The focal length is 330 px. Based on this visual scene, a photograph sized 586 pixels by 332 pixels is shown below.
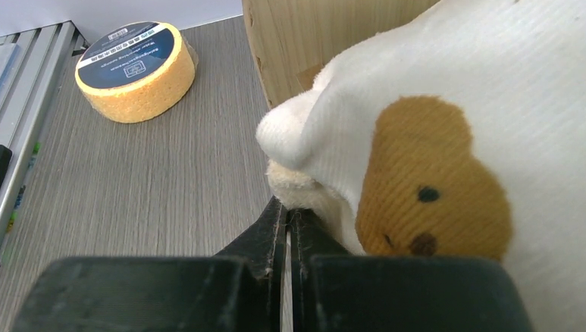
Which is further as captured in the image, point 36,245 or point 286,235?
point 36,245

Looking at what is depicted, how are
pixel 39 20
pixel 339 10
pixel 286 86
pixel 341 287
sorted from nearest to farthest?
pixel 341 287, pixel 339 10, pixel 286 86, pixel 39 20

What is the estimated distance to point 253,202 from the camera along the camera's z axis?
0.250 metres

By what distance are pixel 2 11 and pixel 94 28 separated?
104 millimetres

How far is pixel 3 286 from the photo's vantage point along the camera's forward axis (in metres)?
0.244

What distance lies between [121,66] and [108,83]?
0.87 inches

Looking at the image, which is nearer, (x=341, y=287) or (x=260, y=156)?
(x=341, y=287)

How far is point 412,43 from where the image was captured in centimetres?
6.5

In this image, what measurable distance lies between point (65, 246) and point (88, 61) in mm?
176

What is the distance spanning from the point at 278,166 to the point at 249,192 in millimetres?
158

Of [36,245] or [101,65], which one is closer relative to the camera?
[36,245]

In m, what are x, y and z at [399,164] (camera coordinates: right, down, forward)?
(0.019, 0.000, 0.059)

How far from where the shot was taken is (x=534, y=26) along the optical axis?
56 millimetres

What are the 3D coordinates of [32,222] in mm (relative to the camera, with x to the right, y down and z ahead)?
(-217, 47, 272)

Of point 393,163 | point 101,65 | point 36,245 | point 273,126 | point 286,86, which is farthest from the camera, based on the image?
point 101,65

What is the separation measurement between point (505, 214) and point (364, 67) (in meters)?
0.038

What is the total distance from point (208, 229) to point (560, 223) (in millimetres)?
223

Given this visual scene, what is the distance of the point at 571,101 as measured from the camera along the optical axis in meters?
0.051

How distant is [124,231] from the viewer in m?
0.254

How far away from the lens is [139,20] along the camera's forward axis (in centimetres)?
45.2

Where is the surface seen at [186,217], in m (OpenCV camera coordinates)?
(-0.082, 0.039, 0.252)

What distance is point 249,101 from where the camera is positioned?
308 millimetres

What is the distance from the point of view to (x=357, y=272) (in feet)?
0.111
